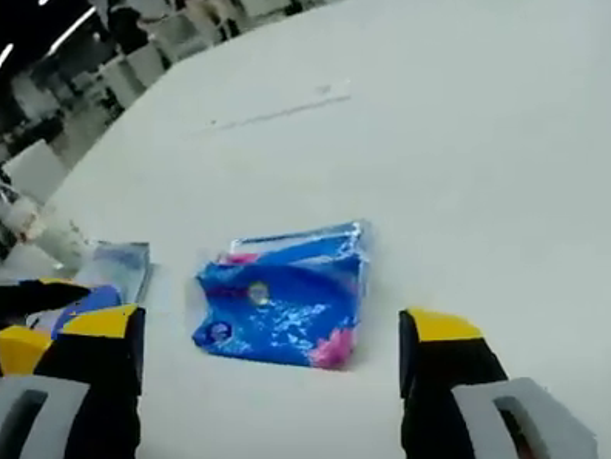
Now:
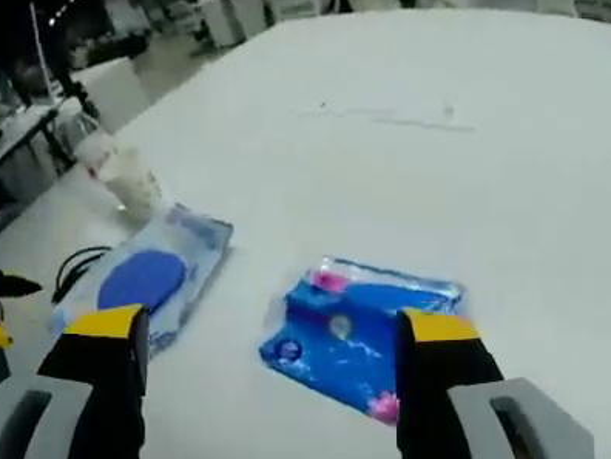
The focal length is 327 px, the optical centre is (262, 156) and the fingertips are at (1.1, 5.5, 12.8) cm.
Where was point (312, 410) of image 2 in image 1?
[254, 380]
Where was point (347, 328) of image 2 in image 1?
[265, 292]
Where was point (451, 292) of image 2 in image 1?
[354, 231]
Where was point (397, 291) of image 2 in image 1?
[304, 245]
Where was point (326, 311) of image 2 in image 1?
[238, 282]
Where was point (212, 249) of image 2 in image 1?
[136, 269]
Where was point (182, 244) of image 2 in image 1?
[110, 274]
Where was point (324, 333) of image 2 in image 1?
[246, 304]
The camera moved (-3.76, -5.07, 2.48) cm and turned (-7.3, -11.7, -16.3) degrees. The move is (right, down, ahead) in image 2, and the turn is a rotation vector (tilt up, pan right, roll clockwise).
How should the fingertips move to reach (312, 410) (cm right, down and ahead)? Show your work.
Match in image 1: (254, 380)
Lens distortion: too large to triangulate
Estimated depth ≈ 17.4 cm
Right of the camera ≈ 3.4 cm
Down from the camera ≈ 17.5 cm
Offset = (right, down, depth) - fingertips = (3.4, 17.5, 17.4) - (1.1, 5.5, 12.8) = (2.3, 12.0, 4.6) cm
If I closed now, would that point be between the fingertips? no
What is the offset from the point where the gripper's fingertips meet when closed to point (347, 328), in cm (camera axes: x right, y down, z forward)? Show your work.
Match in image 1: (265, 292)
Lens distortion: too large to triangulate
Estimated depth ≈ 20.9 cm
Right of the camera ≈ 6.2 cm
Down from the camera ≈ 12.5 cm
Offset = (right, down, depth) - fingertips = (6.2, 12.5, 20.9) - (1.1, 5.5, 12.8) = (5.1, 7.0, 8.1) cm
If I closed now, would that point be between the fingertips? no
